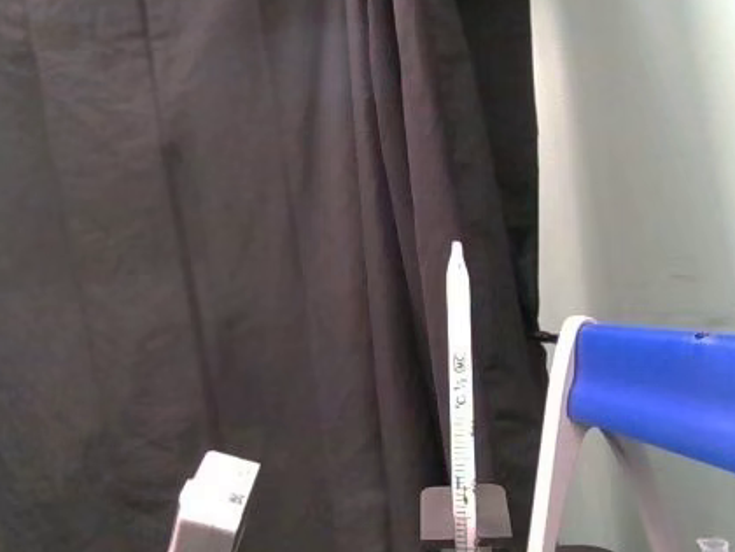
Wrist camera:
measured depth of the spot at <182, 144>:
119.4cm
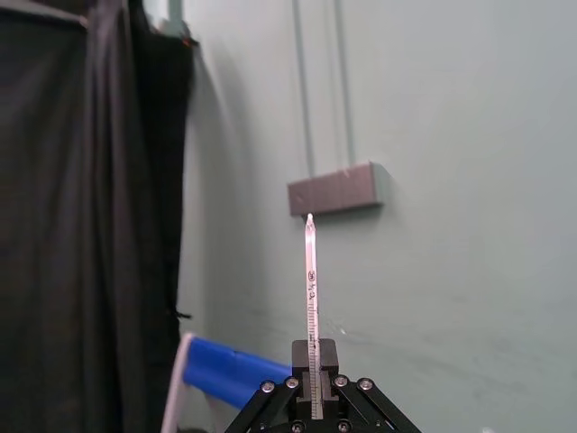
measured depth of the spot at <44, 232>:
106.3cm
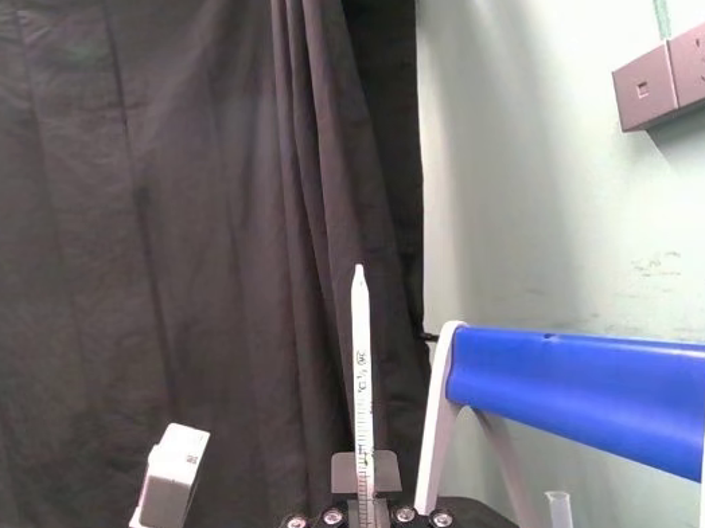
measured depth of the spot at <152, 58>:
117.6cm
